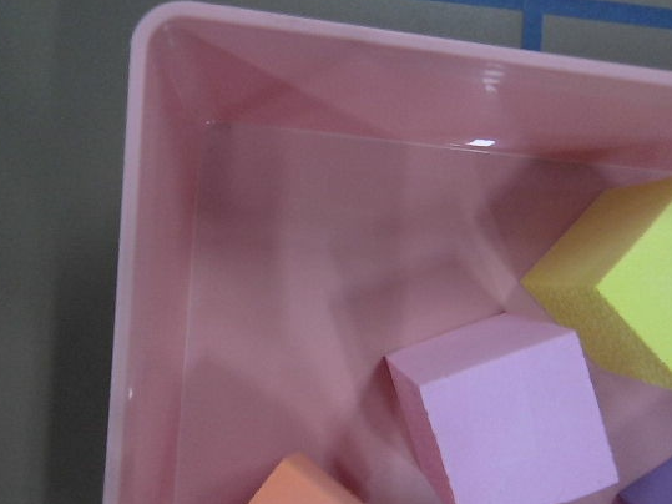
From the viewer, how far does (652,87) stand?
0.589 feet

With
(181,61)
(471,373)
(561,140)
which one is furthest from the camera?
(561,140)

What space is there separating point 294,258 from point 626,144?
14.8 cm

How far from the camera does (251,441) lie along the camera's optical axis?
0.259 m

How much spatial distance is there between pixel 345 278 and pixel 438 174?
6.5cm

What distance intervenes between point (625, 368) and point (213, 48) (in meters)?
0.215

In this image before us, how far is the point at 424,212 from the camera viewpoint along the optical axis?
270mm

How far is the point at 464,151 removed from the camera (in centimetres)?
27.2

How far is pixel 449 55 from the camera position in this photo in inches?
6.64

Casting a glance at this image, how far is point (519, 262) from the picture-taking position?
27.6 centimetres

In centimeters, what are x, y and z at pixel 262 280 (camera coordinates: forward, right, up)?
(25.9, -3.3, -1.3)

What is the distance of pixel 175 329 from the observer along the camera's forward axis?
229mm

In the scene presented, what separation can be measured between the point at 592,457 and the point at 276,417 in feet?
0.430

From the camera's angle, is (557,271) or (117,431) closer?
(117,431)

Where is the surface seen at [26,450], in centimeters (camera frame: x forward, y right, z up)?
(25.0, -13.7, -8.8)

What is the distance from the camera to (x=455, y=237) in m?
0.272

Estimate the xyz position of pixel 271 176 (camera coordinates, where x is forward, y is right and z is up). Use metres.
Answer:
(0.259, -0.029, 0.034)

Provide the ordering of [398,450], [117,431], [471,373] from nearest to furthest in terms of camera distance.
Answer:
[117,431]
[471,373]
[398,450]

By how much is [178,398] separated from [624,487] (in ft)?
0.722

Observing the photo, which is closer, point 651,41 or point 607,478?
point 607,478

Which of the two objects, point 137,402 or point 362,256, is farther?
point 362,256

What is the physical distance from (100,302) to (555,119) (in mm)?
202

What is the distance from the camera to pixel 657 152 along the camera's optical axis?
253 millimetres
